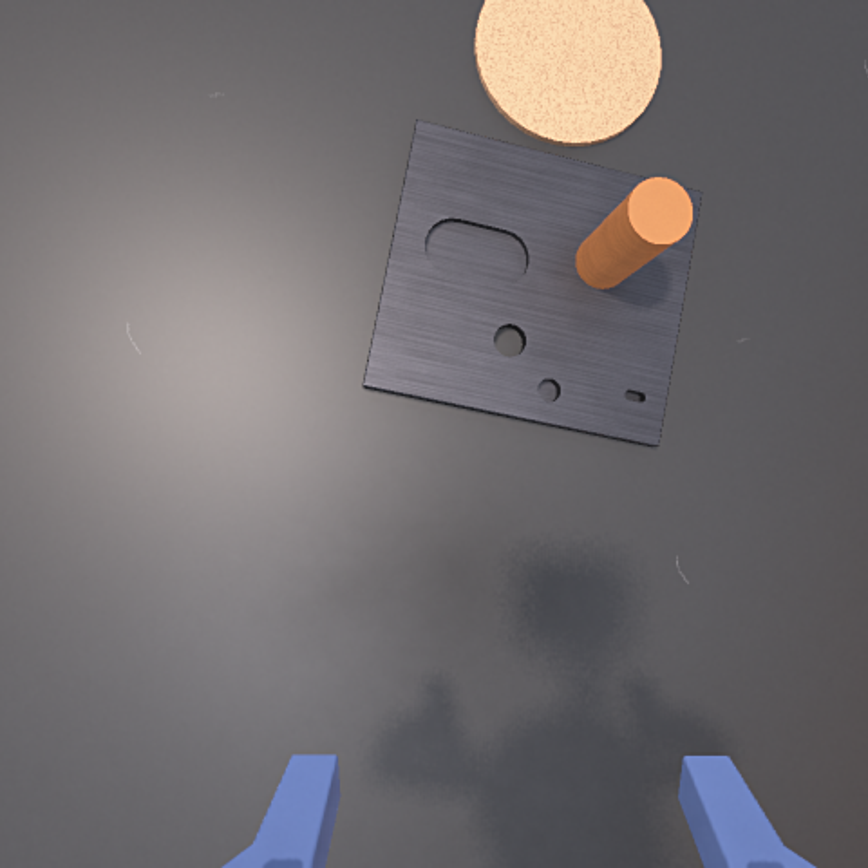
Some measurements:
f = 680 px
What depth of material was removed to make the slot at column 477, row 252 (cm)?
0.4

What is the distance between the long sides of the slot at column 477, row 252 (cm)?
2.6

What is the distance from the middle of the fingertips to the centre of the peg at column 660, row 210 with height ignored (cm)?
17.3

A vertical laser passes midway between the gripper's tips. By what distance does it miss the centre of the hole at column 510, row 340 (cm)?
12.4

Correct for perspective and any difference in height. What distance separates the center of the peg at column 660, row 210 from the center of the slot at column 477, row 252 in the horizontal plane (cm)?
5.7

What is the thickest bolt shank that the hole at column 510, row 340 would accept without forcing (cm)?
1.5

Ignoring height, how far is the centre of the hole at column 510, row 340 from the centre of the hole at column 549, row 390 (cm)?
2.8

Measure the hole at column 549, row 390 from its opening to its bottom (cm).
0.7

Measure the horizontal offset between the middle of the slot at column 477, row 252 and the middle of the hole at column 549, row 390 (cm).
6.8

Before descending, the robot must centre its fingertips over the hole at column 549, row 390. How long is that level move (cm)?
11.0

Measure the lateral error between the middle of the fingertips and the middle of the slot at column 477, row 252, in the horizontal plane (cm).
15.9

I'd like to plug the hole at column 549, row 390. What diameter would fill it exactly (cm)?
1.1

